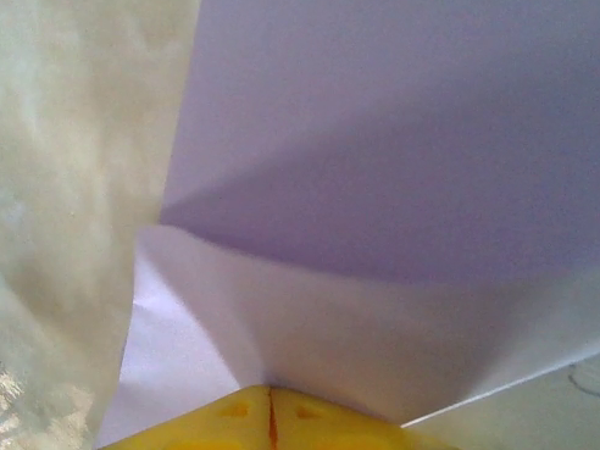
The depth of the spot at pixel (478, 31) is 2 inches.
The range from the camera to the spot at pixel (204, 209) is 3 inches.
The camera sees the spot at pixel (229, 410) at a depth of 3 inches.
